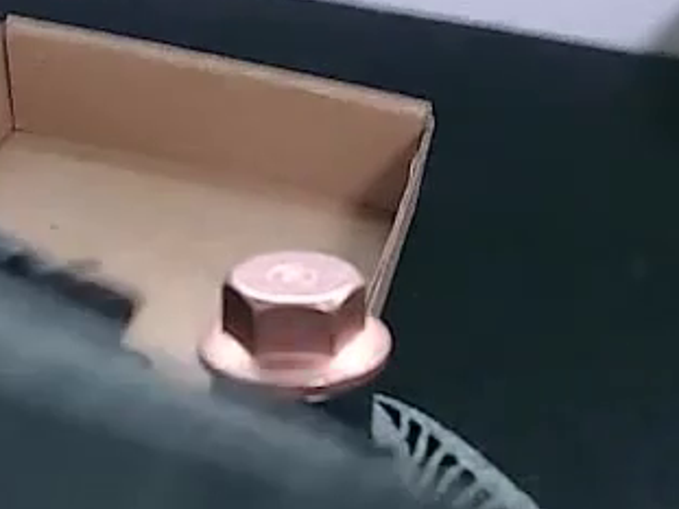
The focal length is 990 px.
**How do the spot at pixel 341,392 and the spot at pixel 140,274 compare, which is closer to the camera?**
The spot at pixel 341,392 is nearer.

**What's the distance from my viewpoint to the spot at pixel 435,234? (Unit: inches)**
Close to 14.1 inches.

**Do you think the spot at pixel 463,250 or the spot at pixel 367,341 is closer to the camera?**
That would be the spot at pixel 367,341.

**What's the as-the-crow-flies distance from the spot at pixel 341,392 to the spot at pixel 260,173? (Unit: inches)**
Best guess: 10.4 inches.

**Could you check if the spot at pixel 73,204 is closer to the camera than 23 inches?**
yep

**Looking at this photo, what's the depth of the spot at pixel 260,173? (Unit: inches)**
About 14.4 inches from the camera.

